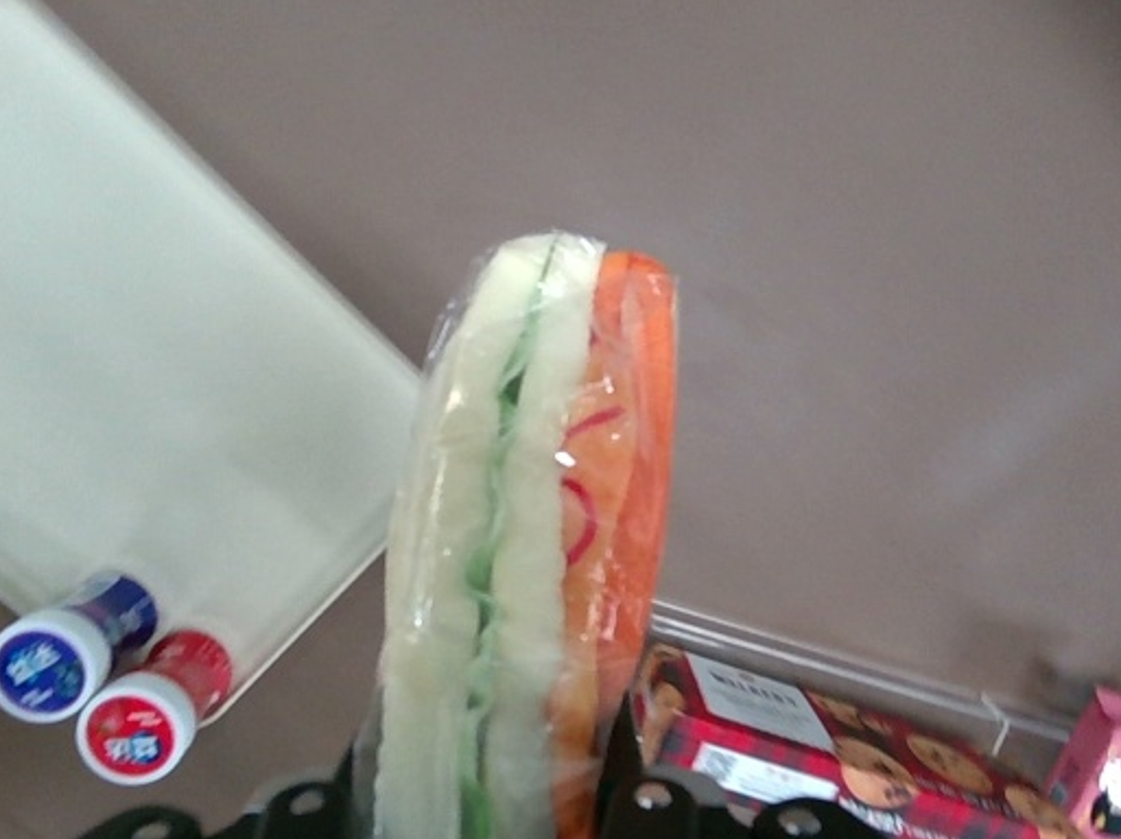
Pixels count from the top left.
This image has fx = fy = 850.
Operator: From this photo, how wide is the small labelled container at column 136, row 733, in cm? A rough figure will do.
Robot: 5 centimetres
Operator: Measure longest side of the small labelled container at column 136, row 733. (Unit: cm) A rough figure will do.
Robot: 9 centimetres
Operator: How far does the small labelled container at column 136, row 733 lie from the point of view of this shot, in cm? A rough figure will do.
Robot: 43 centimetres
